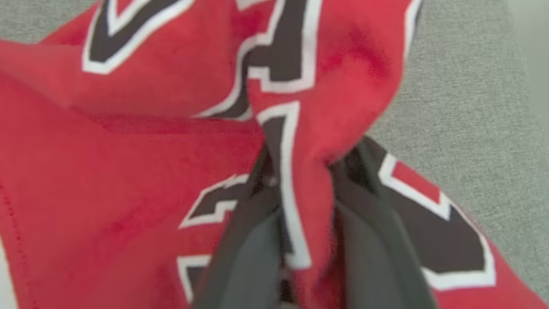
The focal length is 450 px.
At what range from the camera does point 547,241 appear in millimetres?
201

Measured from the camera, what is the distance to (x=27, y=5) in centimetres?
20.0

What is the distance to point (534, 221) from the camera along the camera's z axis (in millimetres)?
202

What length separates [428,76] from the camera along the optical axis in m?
0.21

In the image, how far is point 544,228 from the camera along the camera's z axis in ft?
0.66

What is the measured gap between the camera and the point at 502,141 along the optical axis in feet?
0.68

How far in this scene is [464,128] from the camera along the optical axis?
207 mm

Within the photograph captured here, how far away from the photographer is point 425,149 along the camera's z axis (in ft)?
0.66
